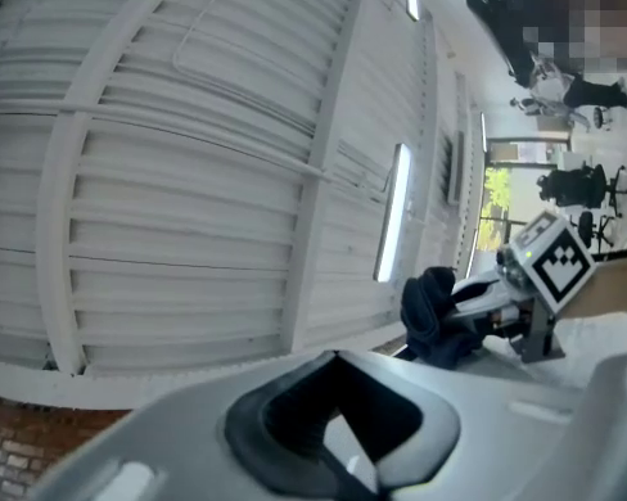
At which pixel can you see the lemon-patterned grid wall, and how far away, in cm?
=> The camera can't see the lemon-patterned grid wall from here.
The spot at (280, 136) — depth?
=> 115.3 centimeters
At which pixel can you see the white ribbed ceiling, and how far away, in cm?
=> (166, 125), 72.3 centimeters
